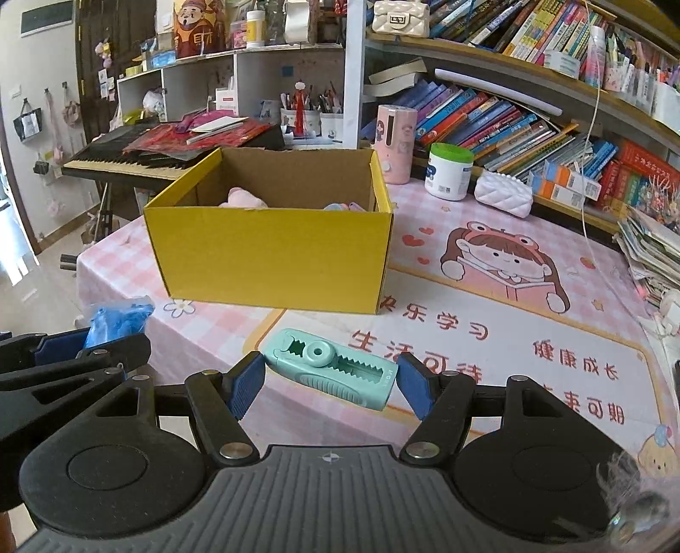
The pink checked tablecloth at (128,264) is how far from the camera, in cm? about 39.2 cm
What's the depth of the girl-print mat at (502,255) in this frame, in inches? about 17.5 in
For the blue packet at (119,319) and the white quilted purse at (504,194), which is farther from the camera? the white quilted purse
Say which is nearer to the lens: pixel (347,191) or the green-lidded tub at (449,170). pixel (347,191)
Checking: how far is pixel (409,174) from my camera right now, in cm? about 64.3 cm
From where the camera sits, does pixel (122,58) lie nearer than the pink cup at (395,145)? nope
